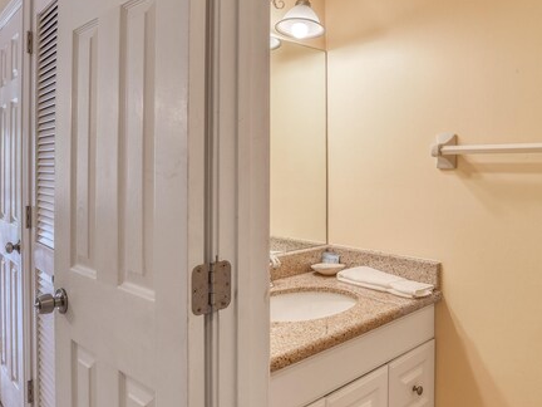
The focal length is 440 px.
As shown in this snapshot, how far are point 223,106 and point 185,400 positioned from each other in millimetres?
543

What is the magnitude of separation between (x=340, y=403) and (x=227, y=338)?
694mm

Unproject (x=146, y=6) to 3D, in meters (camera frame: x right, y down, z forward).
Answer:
(-0.25, -0.40, 0.87)

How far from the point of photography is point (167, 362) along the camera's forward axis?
84 centimetres

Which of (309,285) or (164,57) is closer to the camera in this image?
(164,57)

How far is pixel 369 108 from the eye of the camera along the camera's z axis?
2054mm

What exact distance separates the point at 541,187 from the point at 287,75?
44.3 inches

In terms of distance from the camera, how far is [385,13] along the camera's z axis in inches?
77.8

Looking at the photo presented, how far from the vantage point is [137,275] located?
92cm

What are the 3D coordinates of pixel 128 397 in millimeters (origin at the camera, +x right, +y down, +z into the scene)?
(-311, 421, 948)

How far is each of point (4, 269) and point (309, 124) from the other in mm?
1753

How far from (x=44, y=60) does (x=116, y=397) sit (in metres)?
1.37

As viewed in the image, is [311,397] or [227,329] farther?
[311,397]

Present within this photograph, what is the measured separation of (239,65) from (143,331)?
1.84 feet

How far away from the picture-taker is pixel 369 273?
6.39 ft

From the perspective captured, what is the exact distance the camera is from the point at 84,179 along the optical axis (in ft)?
3.50

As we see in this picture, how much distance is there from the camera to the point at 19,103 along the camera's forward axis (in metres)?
1.92

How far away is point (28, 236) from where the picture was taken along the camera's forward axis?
6.04 feet

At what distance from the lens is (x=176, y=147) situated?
31.2 inches

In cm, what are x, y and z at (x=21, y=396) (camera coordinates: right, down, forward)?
(-118, 91, 201)

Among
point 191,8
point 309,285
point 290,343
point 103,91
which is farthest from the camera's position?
point 309,285

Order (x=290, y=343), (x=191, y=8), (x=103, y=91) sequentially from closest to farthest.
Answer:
(x=191, y=8) → (x=103, y=91) → (x=290, y=343)

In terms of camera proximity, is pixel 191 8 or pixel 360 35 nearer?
pixel 191 8
